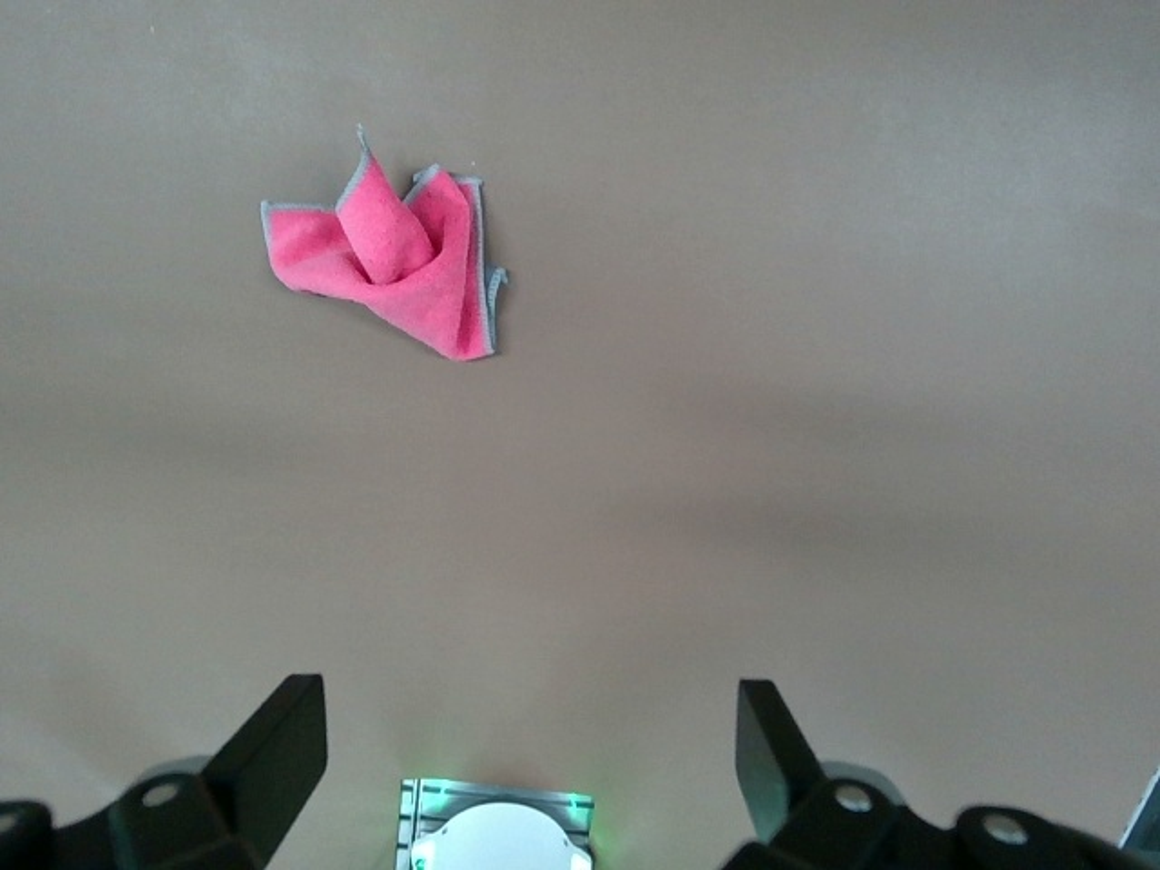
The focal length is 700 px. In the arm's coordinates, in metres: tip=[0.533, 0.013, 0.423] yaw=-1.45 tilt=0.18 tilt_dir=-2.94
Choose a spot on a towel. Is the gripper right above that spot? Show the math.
Towel: pixel (405, 258)
Where the gripper would land: (557, 358)
Gap right in the picture ≈ -0.105 m
Gap up in the picture ≈ 0.083 m
Picture right, in the arm's axes = (cos(yaw), sin(yaw)) = (cos(-1.45), sin(-1.45)) = (0.121, -0.993)
Picture up, in the arm's axes = (-sin(yaw), cos(yaw)) = (0.993, 0.121)
Move = gap right × picture right + gap up × picture up = -0.105 × (0.121, -0.993) + 0.083 × (0.993, 0.121) = (0.070, 0.114) m
New position = tip + move = (0.533, 0.013) + (0.070, 0.114) = (0.603, 0.127) m
Distance to move = √(0.070² + 0.114²) = 0.134 m
Lined up (within 0.02 m)? 0.134 ≥ 0.02, so no
